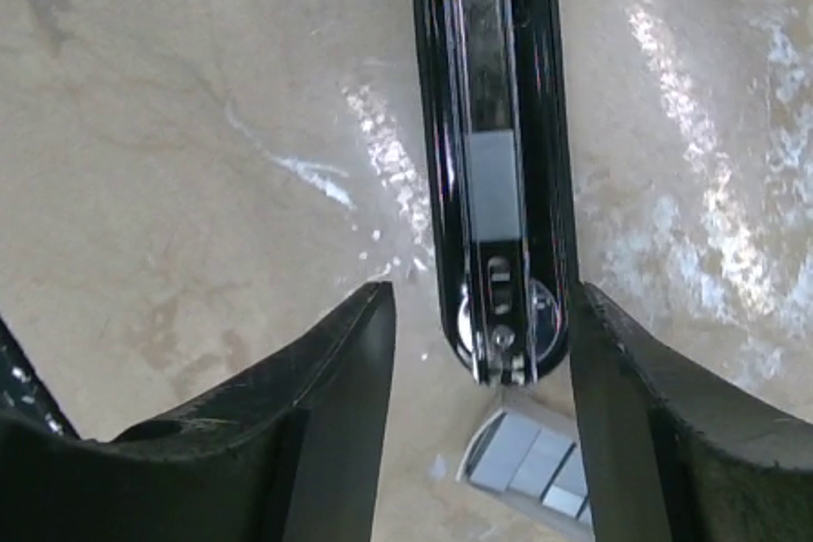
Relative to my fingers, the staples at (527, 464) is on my right.
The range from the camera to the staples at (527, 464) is 22.2 centimeters.
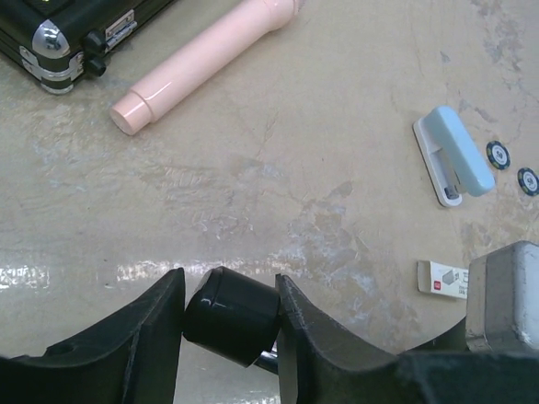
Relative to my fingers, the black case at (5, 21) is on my left.
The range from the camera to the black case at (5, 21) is 21.6 centimeters.
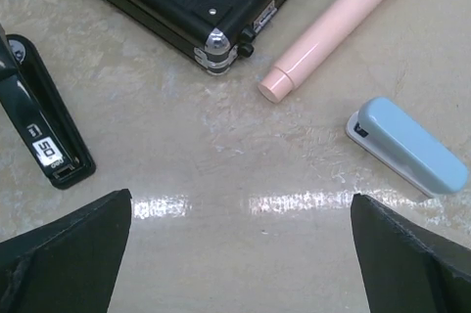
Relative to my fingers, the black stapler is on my left.
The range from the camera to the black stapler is 29.0 centimeters.
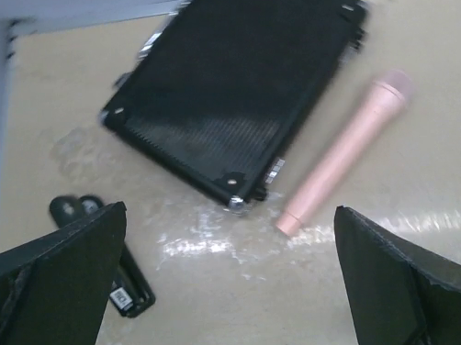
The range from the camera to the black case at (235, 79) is 41.1 centimeters.
